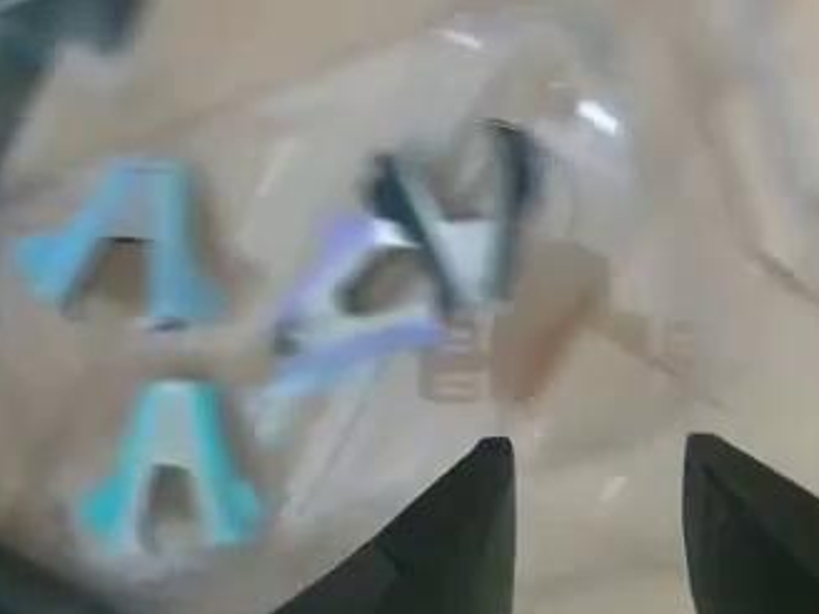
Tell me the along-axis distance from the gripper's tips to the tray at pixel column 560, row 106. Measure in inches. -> 6.8 in.
